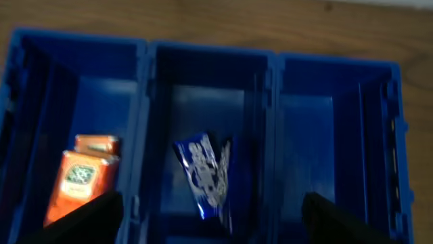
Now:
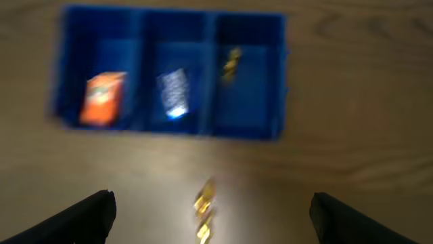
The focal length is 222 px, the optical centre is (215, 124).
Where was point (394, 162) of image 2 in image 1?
out of view
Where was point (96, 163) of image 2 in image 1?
out of view
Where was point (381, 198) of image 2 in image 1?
out of view
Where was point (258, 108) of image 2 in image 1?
[329, 192]
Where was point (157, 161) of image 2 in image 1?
out of view
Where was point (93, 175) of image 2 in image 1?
out of view
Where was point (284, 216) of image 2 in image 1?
out of view
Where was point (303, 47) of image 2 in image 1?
hidden
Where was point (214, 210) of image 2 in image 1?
out of view
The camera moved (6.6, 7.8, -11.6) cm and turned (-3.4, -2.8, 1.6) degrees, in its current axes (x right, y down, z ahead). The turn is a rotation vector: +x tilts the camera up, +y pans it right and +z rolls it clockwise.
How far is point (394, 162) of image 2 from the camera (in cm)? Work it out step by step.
Same point in image 1: out of view, so can't triangulate
Estimated depth ≈ 33.5 cm
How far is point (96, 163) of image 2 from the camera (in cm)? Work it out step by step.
Same point in image 1: out of view, so can't triangulate
Estimated depth ≈ 33.9 cm
